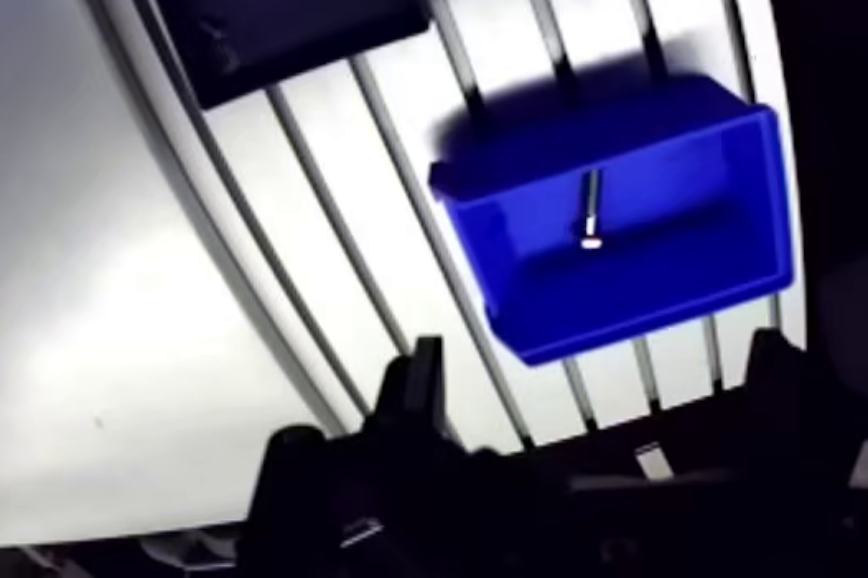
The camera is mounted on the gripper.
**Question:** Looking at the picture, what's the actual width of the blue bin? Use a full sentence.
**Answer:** For the blue bin, the width is 11.9 cm.

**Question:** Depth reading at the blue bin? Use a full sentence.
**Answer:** Judging by eye, the blue bin is 32.3 cm from the camera.

